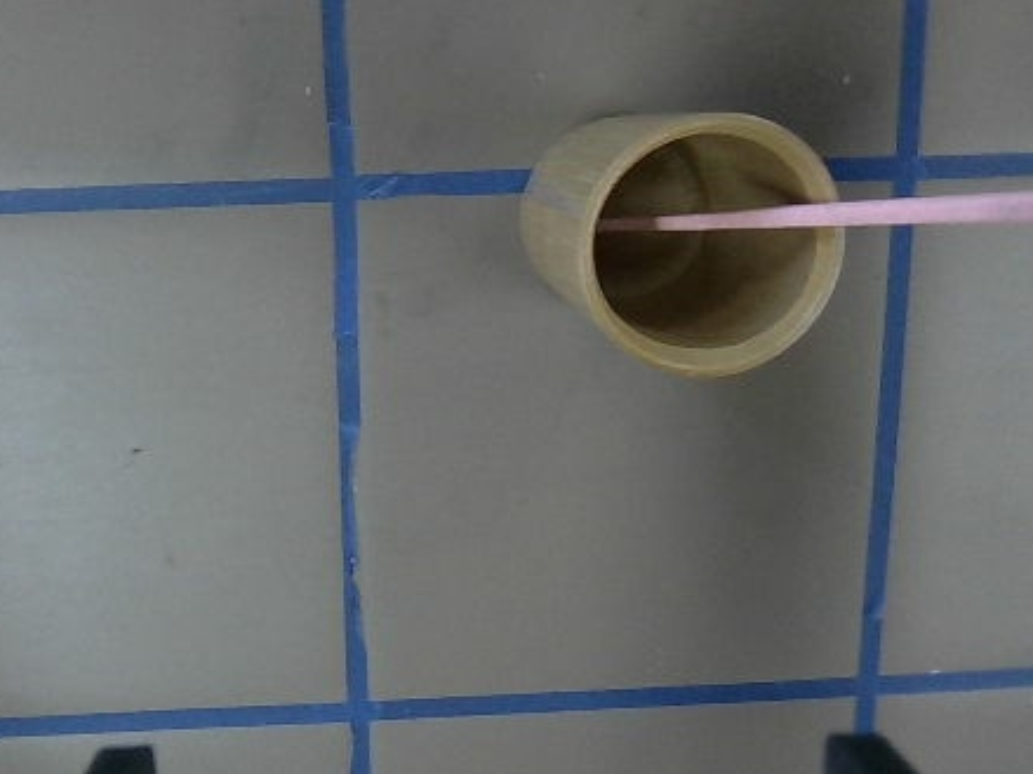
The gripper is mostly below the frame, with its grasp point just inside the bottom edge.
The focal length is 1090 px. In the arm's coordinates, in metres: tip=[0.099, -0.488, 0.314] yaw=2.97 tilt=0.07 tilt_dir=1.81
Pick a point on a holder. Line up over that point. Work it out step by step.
Holder: pixel (681, 311)
Spot straight below the gripper: (412, 389)
Offset right in the picture ≈ 0.103 m
Offset up in the picture ≈ 0.038 m
Picture right, in the arm's axes = (cos(yaw), sin(yaw)) = (cos(2.97), sin(2.97)) = (-0.985, 0.171)
Picture up, in the arm's axes = (-sin(yaw), cos(yaw)) = (-0.171, -0.985)
Move = offset right * picture right + offset up * picture up = 0.103 * (-0.985, 0.171) + 0.038 * (-0.171, -0.985) = (-0.108, -0.020) m
Goal = tip + move = (0.099, -0.488) + (-0.108, -0.020) = (-0.009, -0.508) m
Distance to move = sqrt((-0.108)^2 + (-0.020)^2) = 0.110 m
Lined up already (within 0.02 m)? 0.110 >= 0.02, so no
